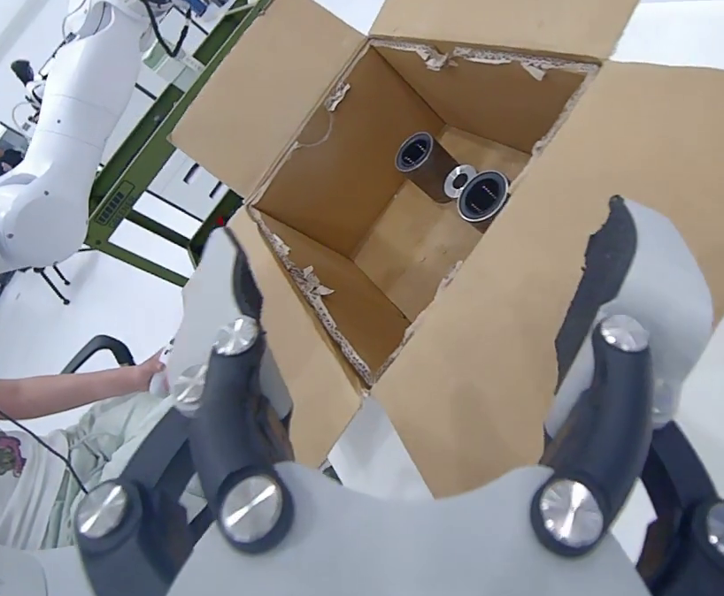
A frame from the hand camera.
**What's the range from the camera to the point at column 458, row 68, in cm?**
32.7 cm

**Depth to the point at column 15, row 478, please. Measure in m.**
0.827 m

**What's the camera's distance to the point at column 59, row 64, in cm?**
54.4 cm

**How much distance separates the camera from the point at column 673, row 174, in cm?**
15.2 cm

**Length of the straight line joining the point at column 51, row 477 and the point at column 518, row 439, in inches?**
36.5 in

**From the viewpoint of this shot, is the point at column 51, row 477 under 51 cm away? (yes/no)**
no

